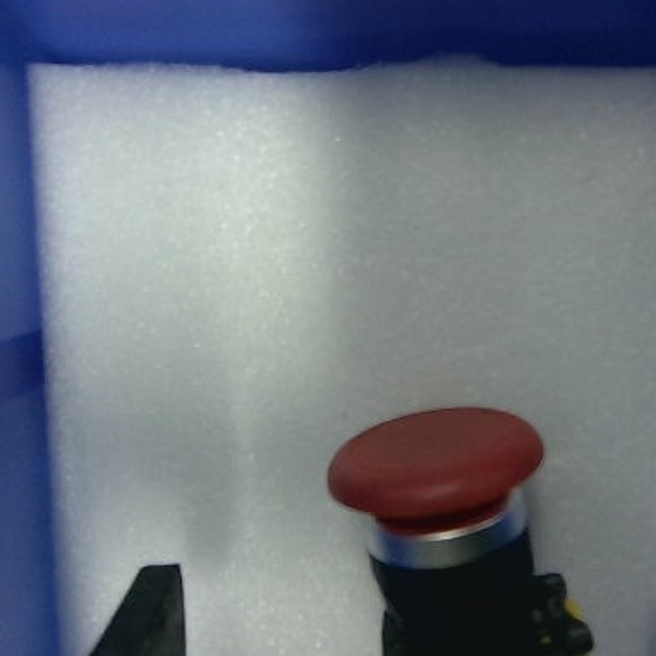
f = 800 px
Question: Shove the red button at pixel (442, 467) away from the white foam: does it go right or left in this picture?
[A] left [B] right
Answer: A

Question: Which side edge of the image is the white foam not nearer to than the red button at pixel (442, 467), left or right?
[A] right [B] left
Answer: B

